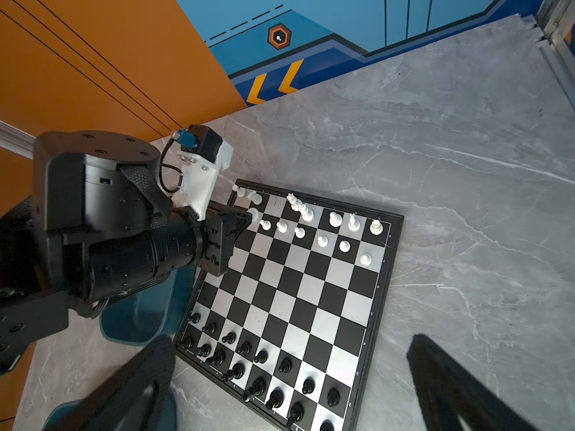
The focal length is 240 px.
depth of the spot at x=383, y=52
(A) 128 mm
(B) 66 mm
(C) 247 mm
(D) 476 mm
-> D
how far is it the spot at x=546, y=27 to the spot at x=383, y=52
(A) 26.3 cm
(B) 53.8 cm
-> A
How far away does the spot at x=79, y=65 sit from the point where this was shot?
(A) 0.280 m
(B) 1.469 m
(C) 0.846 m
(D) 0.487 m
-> D
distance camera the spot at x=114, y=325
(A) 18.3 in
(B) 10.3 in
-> A
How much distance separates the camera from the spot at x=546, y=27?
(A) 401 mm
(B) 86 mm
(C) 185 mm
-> A
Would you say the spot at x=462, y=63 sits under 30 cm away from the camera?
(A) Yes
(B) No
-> B
